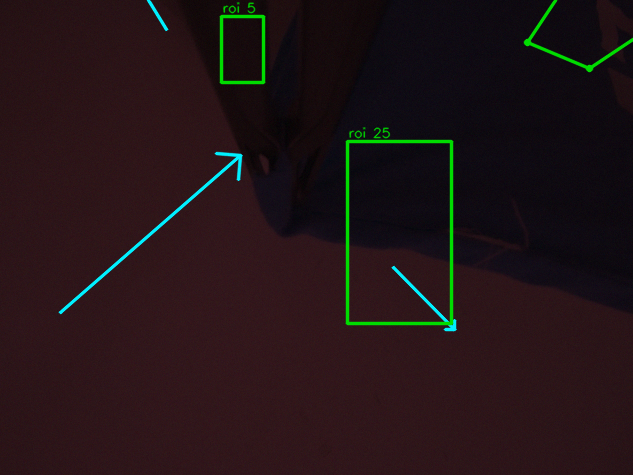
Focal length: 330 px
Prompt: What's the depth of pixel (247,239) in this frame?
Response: 48.4 cm

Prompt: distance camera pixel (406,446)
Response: 44.2 cm

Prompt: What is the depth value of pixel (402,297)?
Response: 53.4 cm

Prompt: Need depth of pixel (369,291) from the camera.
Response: 51.7 cm

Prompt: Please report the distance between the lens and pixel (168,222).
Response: 45.3 cm

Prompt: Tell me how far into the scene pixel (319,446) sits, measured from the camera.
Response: 40.8 cm

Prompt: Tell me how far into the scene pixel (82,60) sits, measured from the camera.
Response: 51.9 cm

